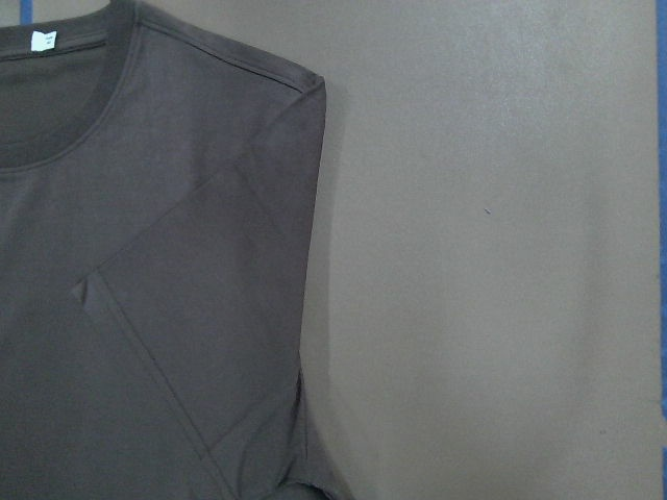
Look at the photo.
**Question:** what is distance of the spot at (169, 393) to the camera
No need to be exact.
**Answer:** 30 cm

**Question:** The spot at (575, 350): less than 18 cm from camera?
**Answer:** No

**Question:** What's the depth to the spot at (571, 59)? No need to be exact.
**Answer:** 27 cm

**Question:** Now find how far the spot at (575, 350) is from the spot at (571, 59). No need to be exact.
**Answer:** 16 cm

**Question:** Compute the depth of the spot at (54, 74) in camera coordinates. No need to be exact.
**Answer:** 33 cm

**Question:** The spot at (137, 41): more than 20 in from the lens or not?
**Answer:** No

